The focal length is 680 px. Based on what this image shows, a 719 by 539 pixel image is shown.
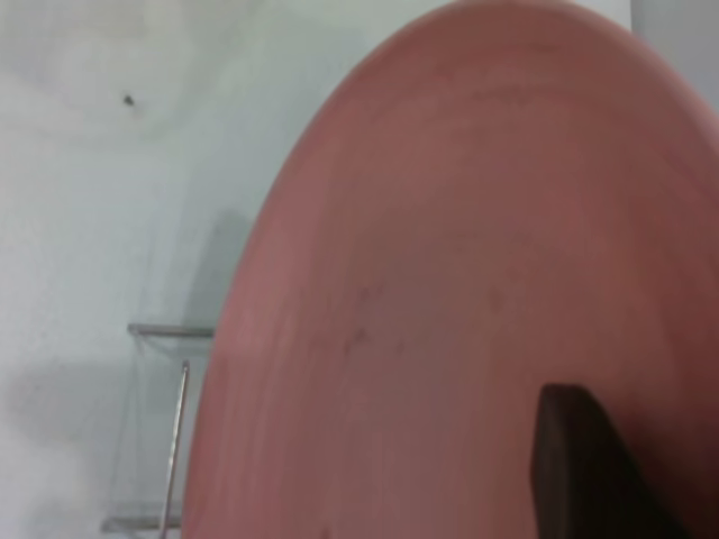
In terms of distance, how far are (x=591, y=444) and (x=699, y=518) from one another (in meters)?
0.027

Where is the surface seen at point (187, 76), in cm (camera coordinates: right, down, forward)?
(-8.2, -9.8, 34.0)

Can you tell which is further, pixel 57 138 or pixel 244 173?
pixel 244 173

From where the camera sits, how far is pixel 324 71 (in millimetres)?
373

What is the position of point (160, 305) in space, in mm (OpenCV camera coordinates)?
(-92, 15, 324)

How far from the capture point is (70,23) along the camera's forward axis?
31.8 centimetres

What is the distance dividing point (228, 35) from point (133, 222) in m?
0.109

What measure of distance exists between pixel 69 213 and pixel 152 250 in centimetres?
3.9

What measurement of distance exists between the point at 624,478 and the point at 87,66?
0.303 meters

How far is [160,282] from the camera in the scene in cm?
32.5

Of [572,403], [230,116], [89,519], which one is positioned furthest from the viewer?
[230,116]

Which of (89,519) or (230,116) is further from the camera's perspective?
(230,116)

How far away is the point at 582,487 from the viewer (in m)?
0.093

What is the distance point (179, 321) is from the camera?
1.074ft

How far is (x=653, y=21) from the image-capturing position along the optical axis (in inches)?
19.18

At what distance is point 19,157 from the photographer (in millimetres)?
304

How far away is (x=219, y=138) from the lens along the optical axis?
1.129 ft

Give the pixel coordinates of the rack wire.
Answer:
(174, 427)
